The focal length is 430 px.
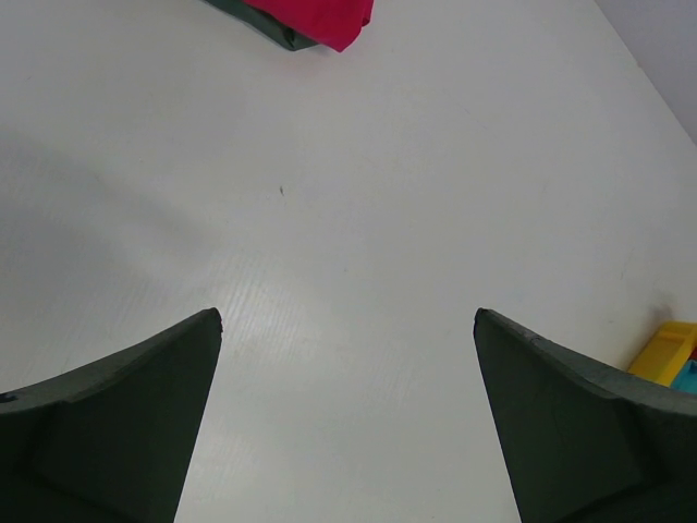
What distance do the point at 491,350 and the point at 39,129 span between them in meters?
0.288

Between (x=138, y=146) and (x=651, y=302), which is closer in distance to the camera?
(x=138, y=146)

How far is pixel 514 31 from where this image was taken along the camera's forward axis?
18.38 inches

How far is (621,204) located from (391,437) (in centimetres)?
46.8

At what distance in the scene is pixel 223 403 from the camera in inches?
12.85

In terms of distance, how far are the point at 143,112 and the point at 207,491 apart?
0.280m

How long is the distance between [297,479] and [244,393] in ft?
0.309

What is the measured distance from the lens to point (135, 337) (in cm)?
29.2

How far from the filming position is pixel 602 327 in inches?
23.28

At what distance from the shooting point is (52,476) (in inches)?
2.62

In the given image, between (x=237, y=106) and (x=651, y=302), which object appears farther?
(x=651, y=302)

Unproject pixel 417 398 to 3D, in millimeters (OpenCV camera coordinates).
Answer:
(66, 129, 424)

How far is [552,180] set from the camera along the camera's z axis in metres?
0.516

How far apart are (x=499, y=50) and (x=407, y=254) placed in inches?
9.84

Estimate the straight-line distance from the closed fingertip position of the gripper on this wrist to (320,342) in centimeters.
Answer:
22.2

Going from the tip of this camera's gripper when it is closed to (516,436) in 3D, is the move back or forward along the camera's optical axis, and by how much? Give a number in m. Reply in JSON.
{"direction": "back", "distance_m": 0.036}

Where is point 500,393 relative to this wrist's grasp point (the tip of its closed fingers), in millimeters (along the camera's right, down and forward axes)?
(46, 20, -25)

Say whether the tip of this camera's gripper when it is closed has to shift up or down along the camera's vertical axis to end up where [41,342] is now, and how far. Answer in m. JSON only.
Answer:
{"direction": "down", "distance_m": 0.030}

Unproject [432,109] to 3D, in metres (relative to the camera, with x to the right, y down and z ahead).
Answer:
(0.079, -0.154, 0.412)

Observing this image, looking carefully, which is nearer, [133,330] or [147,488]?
[147,488]

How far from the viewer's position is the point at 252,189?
1.075ft

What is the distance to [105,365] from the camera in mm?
94

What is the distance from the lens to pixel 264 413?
1.126 feet

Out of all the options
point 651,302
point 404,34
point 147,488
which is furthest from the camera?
point 651,302

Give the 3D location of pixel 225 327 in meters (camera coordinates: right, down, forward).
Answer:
(-0.095, 0.045, 0.323)

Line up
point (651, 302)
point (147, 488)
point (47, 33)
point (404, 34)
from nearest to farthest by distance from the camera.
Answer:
point (147, 488) → point (47, 33) → point (404, 34) → point (651, 302)

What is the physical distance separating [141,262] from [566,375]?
0.279 metres
